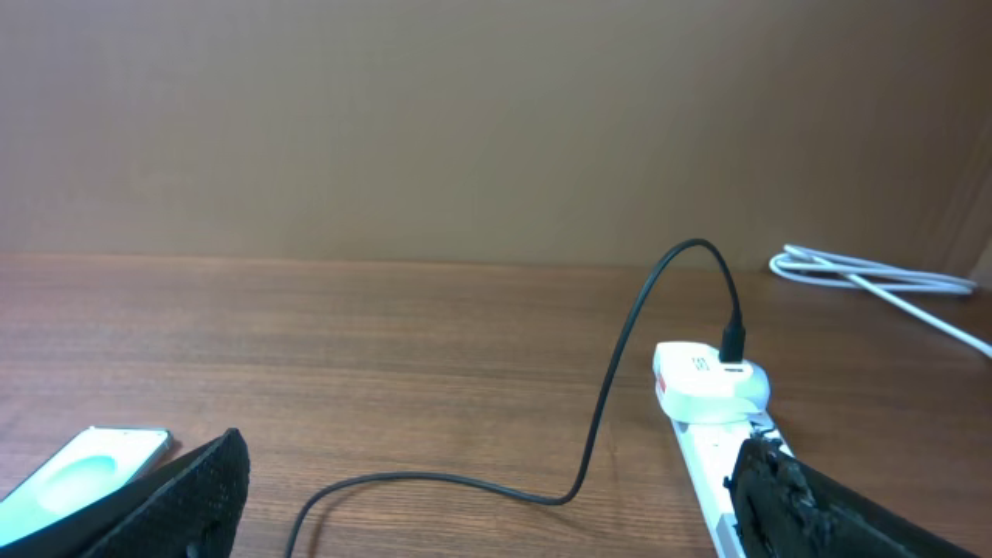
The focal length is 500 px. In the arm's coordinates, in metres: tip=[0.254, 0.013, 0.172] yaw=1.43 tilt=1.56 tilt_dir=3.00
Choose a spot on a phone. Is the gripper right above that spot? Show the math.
Phone: pixel (109, 454)
Spot straight below the gripper: below the picture
Offset right in the picture ≈ -0.255 m
Offset up in the picture ≈ 0.179 m
Picture right, in the arm's axes = (cos(yaw), sin(yaw)) = (cos(1.43), sin(1.43)) = (0.140, 0.990)
Picture up, in the arm's axes = (-sin(yaw), cos(yaw)) = (-0.990, 0.140)
Move = offset right * picture right + offset up * picture up = -0.255 * (0.140, 0.990) + 0.179 * (-0.990, 0.140) = (-0.213, -0.227) m
New position = tip + move = (0.254, 0.013) + (-0.213, -0.227) = (0.041, -0.214) m
Length of the move = sqrt((-0.213)^2 + (-0.227)^2) = 0.311 m
Lined up (within 0.02 m)? 0.311 >= 0.02, so no
